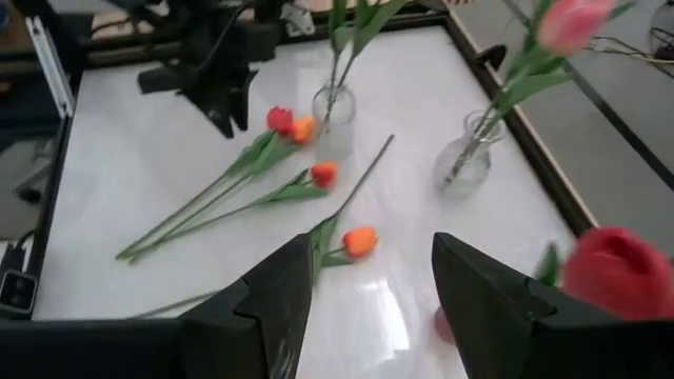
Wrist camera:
To slide the red tulip at (618, 275) toward the orange tulip at (361, 238), which way should I push it, left or right, from the camera's view?
=> left
Which way, right or left in the camera's view, would the orange tulip at (361, 238) move if kicked on the side turned toward the red tulip at (618, 275)?
=> left
If a gradient fades the image to black at its bottom edge, which of the orange tulip at (361, 238) or the leaf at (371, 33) would be dimmed more?
=> the orange tulip
